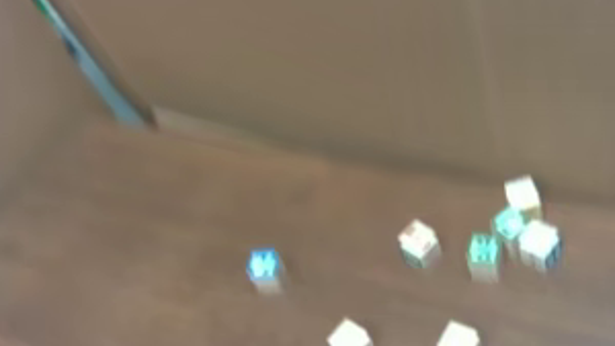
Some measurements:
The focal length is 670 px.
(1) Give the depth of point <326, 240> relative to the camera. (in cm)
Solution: Roughly 77.8cm from the viewpoint.
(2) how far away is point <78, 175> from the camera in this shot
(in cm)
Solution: About 106.0cm.
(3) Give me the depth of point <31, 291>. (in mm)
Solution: Roughly 907mm.
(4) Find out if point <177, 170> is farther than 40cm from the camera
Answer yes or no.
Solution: yes
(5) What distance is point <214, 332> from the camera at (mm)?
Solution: 745mm from the camera.
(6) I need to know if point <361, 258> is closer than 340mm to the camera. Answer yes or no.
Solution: no
